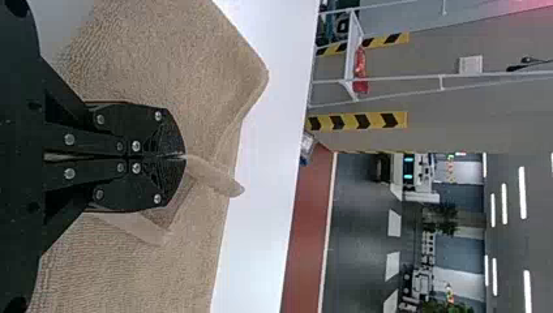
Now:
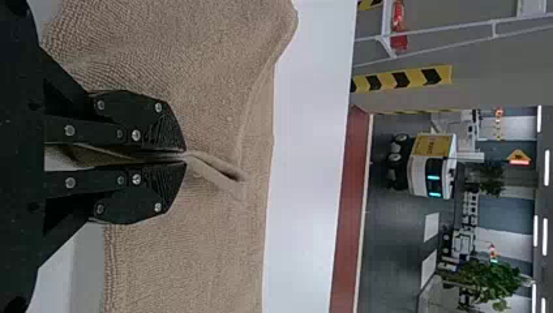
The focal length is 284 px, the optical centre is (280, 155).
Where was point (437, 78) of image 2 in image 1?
[394, 122]
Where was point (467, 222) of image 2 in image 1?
[426, 261]
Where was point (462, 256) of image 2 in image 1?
[421, 296]
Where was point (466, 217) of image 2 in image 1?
[424, 256]
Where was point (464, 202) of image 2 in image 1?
[423, 242]
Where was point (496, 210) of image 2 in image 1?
[451, 250]
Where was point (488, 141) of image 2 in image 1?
[442, 183]
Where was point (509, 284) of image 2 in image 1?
out of view
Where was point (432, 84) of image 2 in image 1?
[390, 127]
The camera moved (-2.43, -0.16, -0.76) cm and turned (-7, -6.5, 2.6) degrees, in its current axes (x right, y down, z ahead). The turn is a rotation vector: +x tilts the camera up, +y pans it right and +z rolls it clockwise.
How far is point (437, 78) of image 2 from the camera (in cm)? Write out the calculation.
Same point in image 1: (394, 122)
Lens distortion: small
Without the rotation = (394, 122) rotated by (7, 6.5, -2.6) degrees = (434, 77)
Shift in x = 434 - 437 = -3 px, too small to triangulate
Depth by eye ≈ 181.5 cm
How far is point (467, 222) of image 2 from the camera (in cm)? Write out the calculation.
Same point in image 1: (426, 261)
Lens distortion: small
Without the rotation = (426, 261) rotated by (7, 6.5, -2.6) degrees = (467, 221)
Shift in y = 221 - 222 = -1 px, too small to triangulate
Depth by eye ≈ 1238.7 cm
